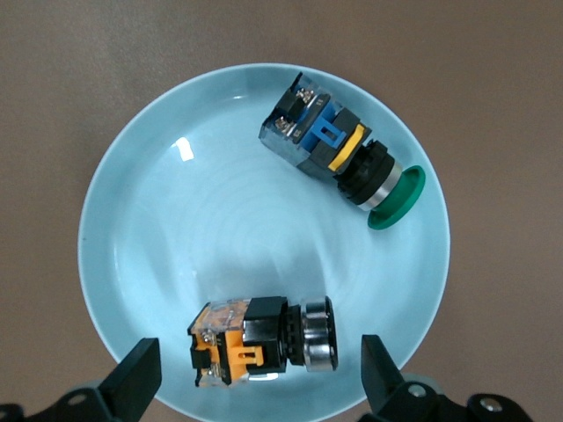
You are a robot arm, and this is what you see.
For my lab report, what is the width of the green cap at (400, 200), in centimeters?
1.2 centimeters

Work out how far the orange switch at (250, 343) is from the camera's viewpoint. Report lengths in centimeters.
15.1 centimeters

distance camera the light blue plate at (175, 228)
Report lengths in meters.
0.181 meters

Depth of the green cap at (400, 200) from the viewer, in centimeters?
16.4 centimeters

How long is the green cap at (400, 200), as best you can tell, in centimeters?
3.6 centimeters

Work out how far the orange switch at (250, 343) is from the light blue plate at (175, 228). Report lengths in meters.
0.072 meters

